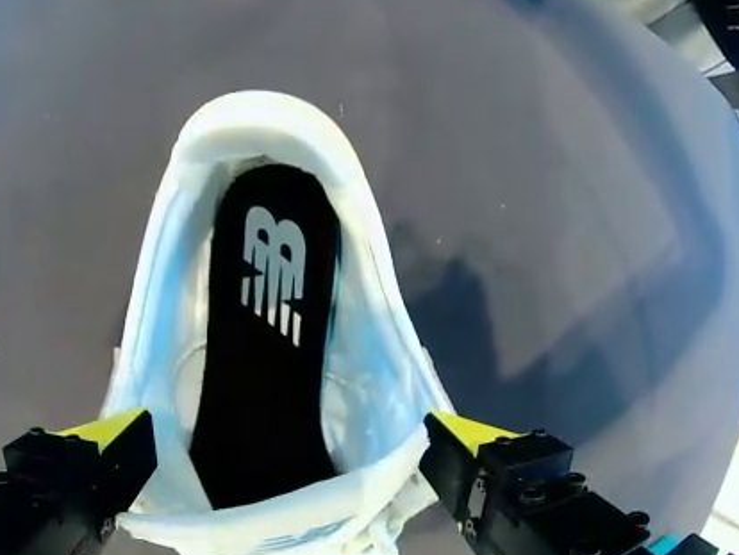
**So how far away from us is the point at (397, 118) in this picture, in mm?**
About 218mm

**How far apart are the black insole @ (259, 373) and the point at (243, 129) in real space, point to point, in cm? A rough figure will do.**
About 11cm

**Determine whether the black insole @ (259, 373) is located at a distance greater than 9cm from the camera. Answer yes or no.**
Yes

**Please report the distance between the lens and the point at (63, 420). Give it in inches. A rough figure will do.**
About 7in

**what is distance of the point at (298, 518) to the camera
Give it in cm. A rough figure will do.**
About 9cm

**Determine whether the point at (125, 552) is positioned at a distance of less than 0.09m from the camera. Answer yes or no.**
No

